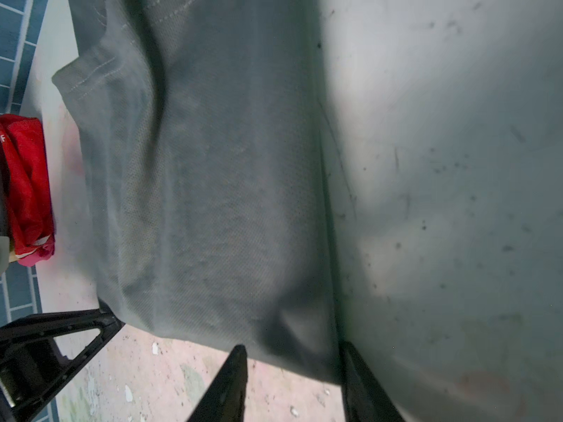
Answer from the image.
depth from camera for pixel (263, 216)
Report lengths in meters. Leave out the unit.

0.101

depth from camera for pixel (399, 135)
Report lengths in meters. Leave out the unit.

0.078

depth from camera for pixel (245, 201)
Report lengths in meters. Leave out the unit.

0.104

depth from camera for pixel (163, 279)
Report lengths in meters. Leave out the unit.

0.148

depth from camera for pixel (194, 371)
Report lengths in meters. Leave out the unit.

0.163

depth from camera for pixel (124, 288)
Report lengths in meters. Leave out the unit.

0.188

